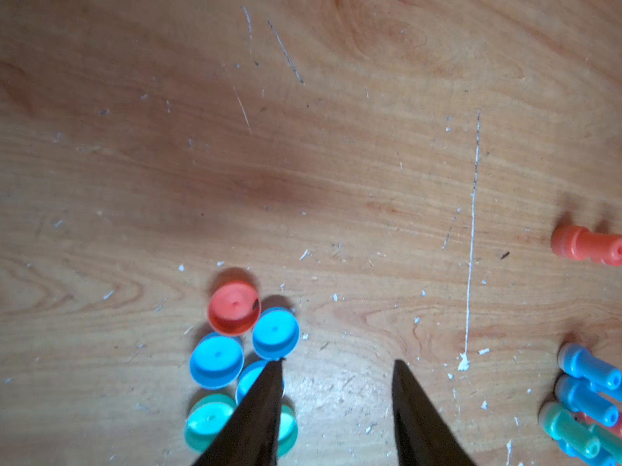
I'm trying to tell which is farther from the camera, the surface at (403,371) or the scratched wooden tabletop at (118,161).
the scratched wooden tabletop at (118,161)
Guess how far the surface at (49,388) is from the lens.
13.6 centimetres
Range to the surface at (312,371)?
16.5 centimetres
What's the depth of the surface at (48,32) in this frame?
12.1 centimetres
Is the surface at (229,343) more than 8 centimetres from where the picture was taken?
yes
